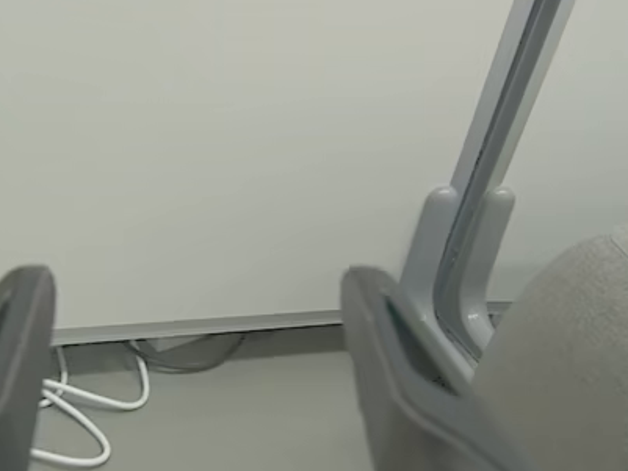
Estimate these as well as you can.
Q1. Estimate depth: pixel (163, 327). (Unit: meters)
A1. 0.811 metres

Q2. What's the as-the-crow-flies distance from pixel (163, 327) to pixel (364, 94), in meters?
A2. 0.320 metres

Q3. Can you estimate how far pixel (265, 334) is from pixel (495, 263), in meters?
A3. 0.299 metres

Q4. How long would a straight line from pixel (259, 442) to pixel (135, 172) be, in meters?
A4. 0.311 metres

Q5. Let me know the depth of pixel (364, 94). (Unit: meters)
A5. 0.764 metres

Q6. What depth does the camera see pixel (265, 334) at, in meters?
A6. 0.968 metres

Q7. depth of pixel (495, 263) relative to pixel (259, 442), how much more
(Unit: meters)
A7. 0.184 metres

Q8. How far off is pixel (135, 172) from whoever took this picture, in meters?
A8. 0.702 metres

